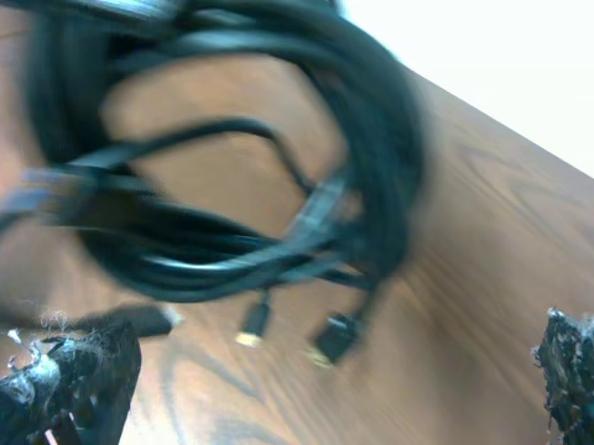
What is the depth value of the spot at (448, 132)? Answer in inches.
Maybe 23.5 in.
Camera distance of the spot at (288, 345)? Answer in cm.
It's roughly 41.1 cm from the lens.
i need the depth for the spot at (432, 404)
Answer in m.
It's roughly 0.371 m from the lens.
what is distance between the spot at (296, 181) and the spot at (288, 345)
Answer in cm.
Around 22.4 cm.
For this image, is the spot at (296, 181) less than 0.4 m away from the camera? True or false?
false
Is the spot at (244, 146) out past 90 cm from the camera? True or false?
false
